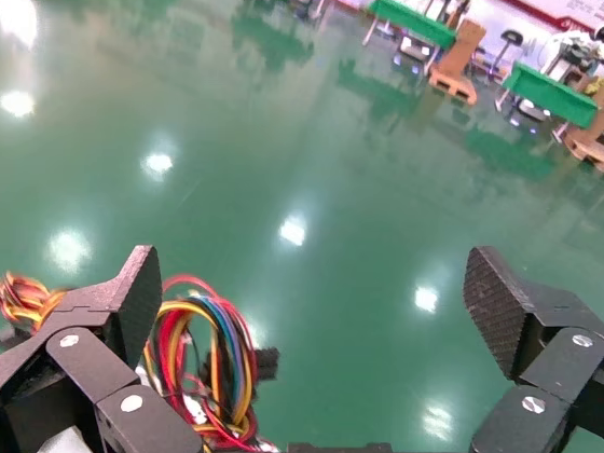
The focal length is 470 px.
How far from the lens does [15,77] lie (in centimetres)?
218.6

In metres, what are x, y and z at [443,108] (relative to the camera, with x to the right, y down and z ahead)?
(1.398, -1.168, 4.720)

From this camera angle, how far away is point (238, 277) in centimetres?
177.7

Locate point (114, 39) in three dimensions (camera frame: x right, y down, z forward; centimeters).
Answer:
(-120.4, -120.4, 296.9)

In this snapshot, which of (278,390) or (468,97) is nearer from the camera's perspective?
(278,390)

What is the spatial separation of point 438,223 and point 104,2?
9.259ft

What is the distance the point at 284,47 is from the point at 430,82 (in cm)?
197.3

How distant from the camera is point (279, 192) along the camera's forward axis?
7.657ft

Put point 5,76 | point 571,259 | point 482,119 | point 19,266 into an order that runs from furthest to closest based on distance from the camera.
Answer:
point 482,119, point 571,259, point 5,76, point 19,266

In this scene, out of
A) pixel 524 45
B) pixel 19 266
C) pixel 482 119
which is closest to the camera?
pixel 19 266

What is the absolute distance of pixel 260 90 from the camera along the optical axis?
10.698 feet

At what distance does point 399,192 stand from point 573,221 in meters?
1.690

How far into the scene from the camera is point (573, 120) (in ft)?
18.119

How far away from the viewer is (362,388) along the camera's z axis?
63.59 inches

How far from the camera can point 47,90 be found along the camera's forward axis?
221.1 cm

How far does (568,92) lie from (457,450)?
16.699ft

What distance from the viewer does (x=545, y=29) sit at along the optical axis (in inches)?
281.06

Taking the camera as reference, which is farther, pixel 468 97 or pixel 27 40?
pixel 468 97

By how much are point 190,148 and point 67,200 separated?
2.415ft

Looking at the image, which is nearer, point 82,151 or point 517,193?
point 82,151

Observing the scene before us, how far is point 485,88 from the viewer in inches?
241.41

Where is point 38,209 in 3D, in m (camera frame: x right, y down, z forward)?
(-0.945, -0.060, 1.637)

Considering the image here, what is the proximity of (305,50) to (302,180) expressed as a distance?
8.126 ft
